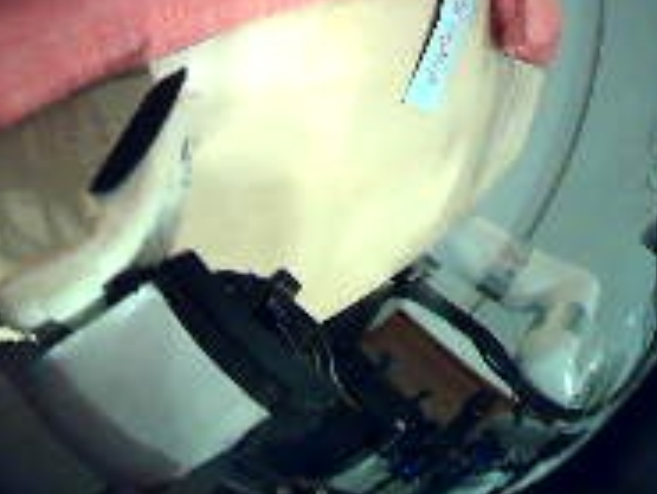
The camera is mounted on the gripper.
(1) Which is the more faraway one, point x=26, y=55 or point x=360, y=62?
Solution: point x=360, y=62
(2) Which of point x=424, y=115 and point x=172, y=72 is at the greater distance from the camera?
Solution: point x=424, y=115
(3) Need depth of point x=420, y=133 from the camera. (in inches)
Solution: 6.2 inches
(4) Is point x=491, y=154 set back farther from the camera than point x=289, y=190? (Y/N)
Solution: Y
